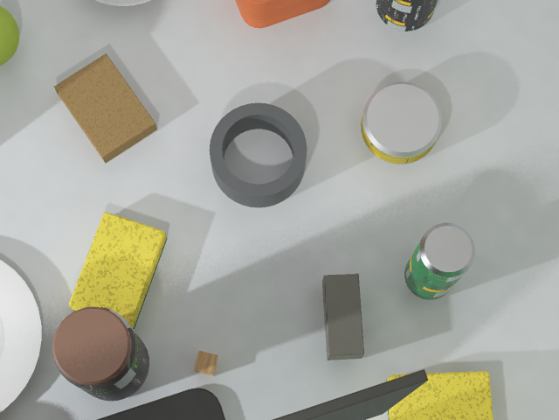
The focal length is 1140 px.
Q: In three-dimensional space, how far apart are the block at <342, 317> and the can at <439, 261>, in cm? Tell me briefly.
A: About 13.4 centimetres, straight-line.
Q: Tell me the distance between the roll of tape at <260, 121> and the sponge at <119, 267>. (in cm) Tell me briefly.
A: Roughly 21.6 centimetres.
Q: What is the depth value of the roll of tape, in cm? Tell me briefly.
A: About 122.1 centimetres.
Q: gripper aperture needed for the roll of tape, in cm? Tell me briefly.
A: I'd say 10.0 centimetres.
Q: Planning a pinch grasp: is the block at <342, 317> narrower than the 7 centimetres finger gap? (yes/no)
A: yes
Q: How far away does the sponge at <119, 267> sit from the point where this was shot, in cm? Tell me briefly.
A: Close to 118.1 centimetres.
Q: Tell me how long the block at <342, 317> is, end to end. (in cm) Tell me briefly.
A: close to 8.5 centimetres
